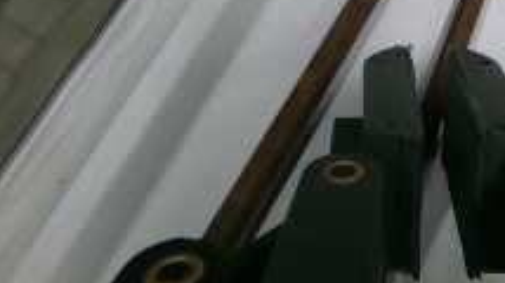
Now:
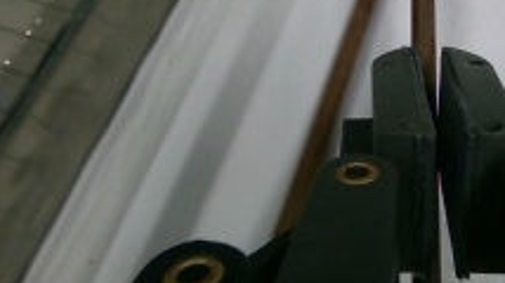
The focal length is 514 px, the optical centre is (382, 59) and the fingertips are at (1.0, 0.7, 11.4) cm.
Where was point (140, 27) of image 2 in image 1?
out of view
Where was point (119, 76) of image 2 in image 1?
out of view
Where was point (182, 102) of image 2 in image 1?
[177, 25]
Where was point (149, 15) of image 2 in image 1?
out of view
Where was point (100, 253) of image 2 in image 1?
[71, 174]
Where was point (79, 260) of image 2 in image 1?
[49, 178]
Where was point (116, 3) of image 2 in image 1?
out of view
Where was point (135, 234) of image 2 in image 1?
[110, 159]
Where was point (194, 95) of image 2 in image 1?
[190, 19]
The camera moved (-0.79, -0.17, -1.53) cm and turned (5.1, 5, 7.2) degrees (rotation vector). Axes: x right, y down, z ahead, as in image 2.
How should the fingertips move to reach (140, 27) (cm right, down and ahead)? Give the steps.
In image 1: out of view, so can't triangulate
Depth ≈ 13.2 cm
Right of the camera = (x − centre x) × depth / focal length = (140 − 382) × 13.2 / 514 = -6.2 cm
Down from the camera = (y − centre y) × depth / focal length = (27 − 59) × 13.2 / 514 = -0.8 cm
Offset = (right, down, depth) − fingertips = (-6.2, -0.8, 13.2) − (1.0, 0.7, 11.4) = (-7.2, -1.5, 1.8) cm
Would the fingertips close on that exact spot? no
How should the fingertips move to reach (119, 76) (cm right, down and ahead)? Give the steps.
In image 1: out of view, so can't triangulate
Depth ≈ 12.9 cm
Right of the camera = (x − centre x) × depth / focal length = (119 − 382) × 12.9 / 514 = -6.6 cm
Down from the camera = (y − centre y) × depth / focal length = (76 − 59) × 12.9 / 514 = 0.4 cm
Offset = (right, down, depth) − fingertips = (-6.6, 0.4, 12.9) − (1.0, 0.7, 11.4) = (-7.6, -0.3, 1.5) cm
Would the fingertips close on that exact spot? no
